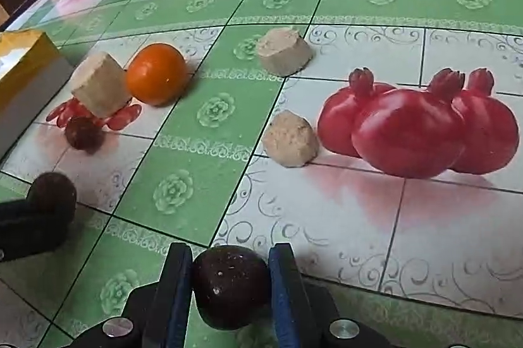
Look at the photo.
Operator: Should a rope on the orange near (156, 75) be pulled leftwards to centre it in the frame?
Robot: no
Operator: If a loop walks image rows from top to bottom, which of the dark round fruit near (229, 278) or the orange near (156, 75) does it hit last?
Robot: the dark round fruit
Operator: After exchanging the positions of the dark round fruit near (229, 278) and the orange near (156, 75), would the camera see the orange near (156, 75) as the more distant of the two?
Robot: no
